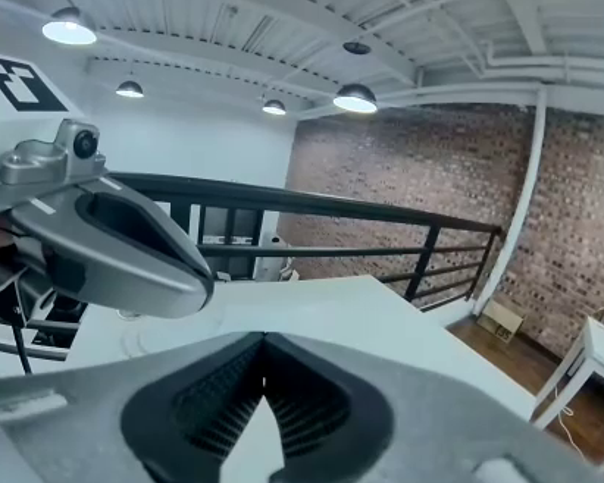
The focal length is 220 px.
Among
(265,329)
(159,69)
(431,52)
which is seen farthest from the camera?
(159,69)

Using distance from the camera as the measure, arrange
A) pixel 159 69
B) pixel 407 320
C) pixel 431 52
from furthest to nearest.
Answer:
pixel 159 69
pixel 431 52
pixel 407 320

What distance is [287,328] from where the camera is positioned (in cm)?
45.1

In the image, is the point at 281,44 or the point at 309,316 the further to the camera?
the point at 281,44

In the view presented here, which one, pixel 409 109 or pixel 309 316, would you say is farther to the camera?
pixel 409 109

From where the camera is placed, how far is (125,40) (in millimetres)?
1967

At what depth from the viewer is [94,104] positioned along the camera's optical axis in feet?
10.026

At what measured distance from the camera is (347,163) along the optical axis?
4.293 meters

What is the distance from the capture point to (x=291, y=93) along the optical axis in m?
4.960

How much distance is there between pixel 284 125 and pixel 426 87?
12.922 ft

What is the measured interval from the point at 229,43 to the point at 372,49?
90.19 inches

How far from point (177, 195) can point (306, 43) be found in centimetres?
348.9

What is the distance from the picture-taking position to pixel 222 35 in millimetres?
2449

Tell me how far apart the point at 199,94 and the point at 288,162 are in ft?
9.997

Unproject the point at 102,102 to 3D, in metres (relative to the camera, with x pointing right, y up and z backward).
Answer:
(-4.361, 3.070, -3.122)

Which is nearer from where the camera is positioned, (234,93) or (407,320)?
(407,320)

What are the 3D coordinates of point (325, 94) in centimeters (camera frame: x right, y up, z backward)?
(55.3, 293.1, -393.1)

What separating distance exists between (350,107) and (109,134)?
5.114m

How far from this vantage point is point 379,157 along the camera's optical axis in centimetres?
360.2

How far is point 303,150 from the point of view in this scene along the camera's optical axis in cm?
574.9

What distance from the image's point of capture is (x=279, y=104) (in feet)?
13.193

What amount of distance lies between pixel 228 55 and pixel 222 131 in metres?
2.162

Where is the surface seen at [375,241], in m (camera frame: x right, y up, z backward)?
(1.241, -0.010, -3.733)
